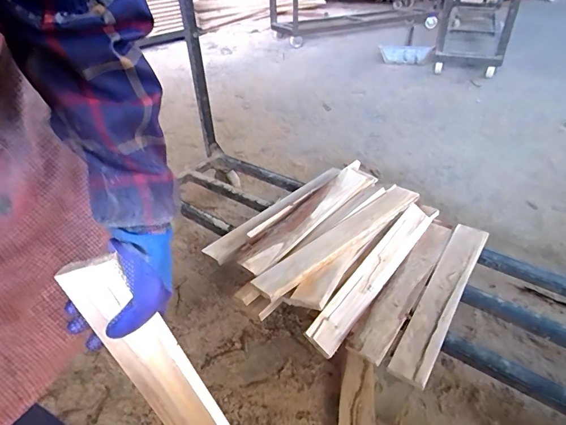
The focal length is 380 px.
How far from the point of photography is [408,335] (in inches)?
32.00

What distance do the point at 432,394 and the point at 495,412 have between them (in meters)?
0.133

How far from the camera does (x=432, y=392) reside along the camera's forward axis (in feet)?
3.007

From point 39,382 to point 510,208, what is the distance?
65.81 inches

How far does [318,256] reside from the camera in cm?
89.6

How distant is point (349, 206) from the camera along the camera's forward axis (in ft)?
3.684

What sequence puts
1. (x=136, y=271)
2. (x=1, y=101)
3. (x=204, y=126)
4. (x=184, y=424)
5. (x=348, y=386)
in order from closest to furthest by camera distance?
(x=136, y=271)
(x=1, y=101)
(x=184, y=424)
(x=348, y=386)
(x=204, y=126)

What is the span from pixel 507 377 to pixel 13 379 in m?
0.856

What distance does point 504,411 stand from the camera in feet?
2.887

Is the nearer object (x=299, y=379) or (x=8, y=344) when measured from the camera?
(x=8, y=344)

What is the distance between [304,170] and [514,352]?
43.42 inches

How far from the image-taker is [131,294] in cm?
40.3

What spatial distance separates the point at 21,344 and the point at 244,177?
1242 millimetres

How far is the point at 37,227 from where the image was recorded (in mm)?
511

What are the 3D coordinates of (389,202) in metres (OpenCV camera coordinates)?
(0.299, -0.028, 1.075)

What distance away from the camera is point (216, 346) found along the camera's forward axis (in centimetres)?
104.6

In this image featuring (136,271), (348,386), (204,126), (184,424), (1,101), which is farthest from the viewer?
(204,126)

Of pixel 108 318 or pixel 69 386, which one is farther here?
pixel 69 386

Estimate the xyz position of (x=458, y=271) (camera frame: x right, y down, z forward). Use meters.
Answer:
(0.436, 0.147, 0.956)

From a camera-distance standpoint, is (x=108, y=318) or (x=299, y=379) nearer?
(x=108, y=318)

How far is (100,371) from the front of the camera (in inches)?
39.11

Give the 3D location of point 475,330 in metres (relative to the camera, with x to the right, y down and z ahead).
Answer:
(0.524, 0.320, 1.046)

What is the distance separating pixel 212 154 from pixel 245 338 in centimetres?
82.3
